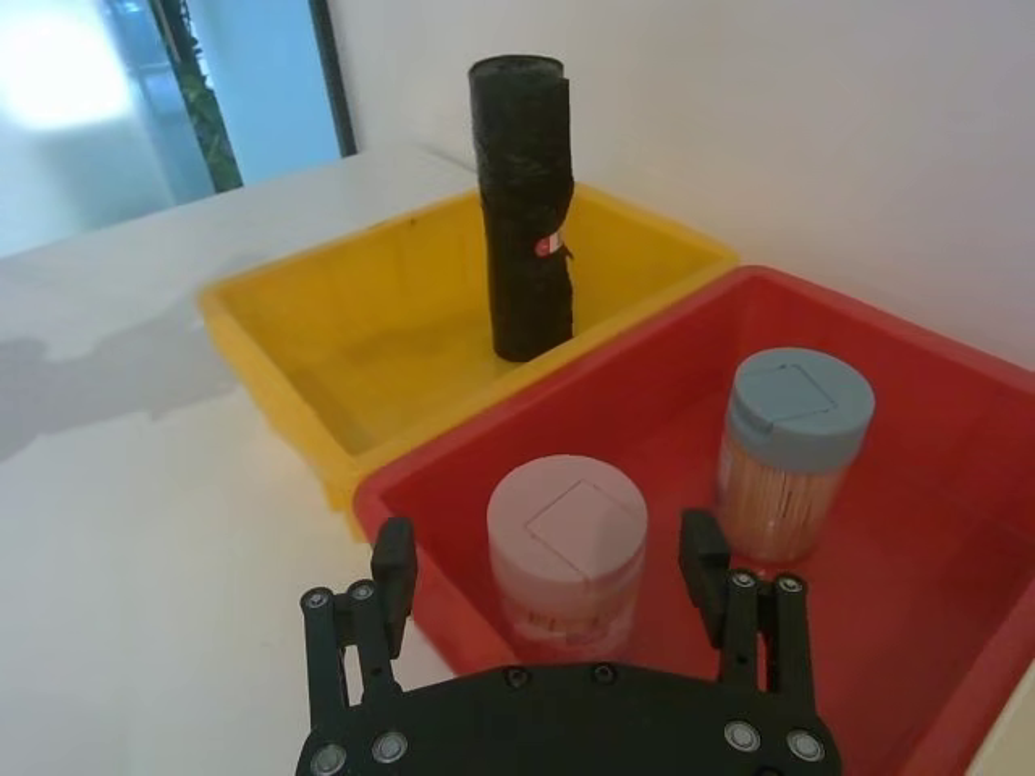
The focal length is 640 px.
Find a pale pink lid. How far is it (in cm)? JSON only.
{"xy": [566, 513], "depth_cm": 19.9}
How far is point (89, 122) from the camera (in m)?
1.997
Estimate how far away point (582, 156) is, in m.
0.495
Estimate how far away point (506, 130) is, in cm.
29.3
